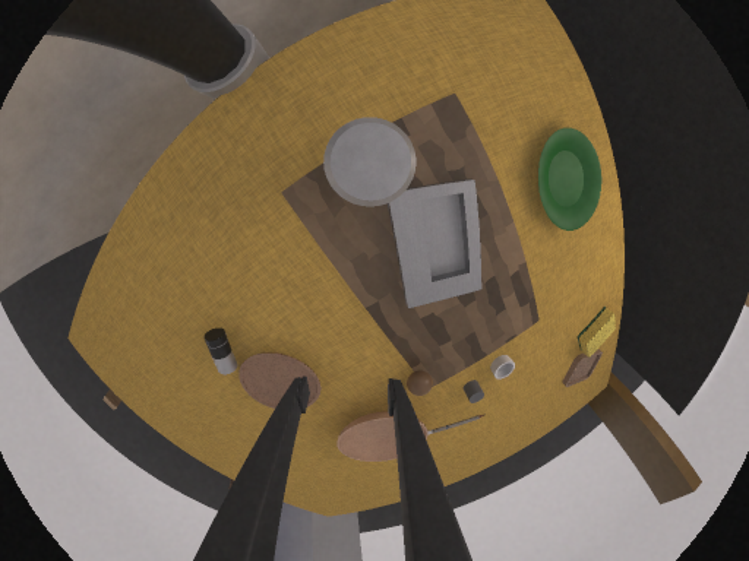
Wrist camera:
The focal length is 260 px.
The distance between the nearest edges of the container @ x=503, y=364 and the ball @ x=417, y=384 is 5 inches.
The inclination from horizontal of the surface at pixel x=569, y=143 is 25°.
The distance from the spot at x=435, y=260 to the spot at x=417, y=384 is 7 inches.
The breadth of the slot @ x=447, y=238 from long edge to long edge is 2 inches.
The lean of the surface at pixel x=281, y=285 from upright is 90°.
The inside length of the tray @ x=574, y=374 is 4 inches.
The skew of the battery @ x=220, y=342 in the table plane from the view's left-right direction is 89°.
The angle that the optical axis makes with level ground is 65°.
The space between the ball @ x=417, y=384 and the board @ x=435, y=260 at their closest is 5 inches.
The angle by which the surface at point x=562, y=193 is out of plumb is 89°.
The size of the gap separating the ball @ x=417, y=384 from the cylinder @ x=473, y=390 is 3 inches.
